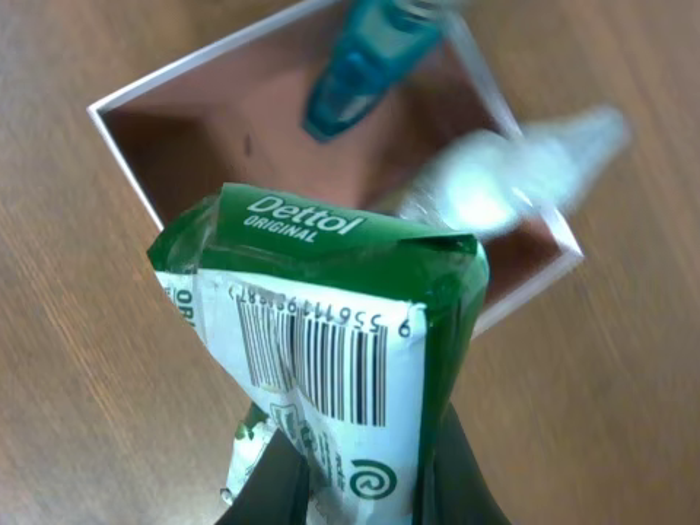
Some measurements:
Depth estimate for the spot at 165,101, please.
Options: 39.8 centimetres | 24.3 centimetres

24.3 centimetres

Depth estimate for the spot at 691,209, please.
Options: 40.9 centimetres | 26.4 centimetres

40.9 centimetres

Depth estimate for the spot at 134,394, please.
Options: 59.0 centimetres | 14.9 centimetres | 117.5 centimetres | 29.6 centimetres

29.6 centimetres

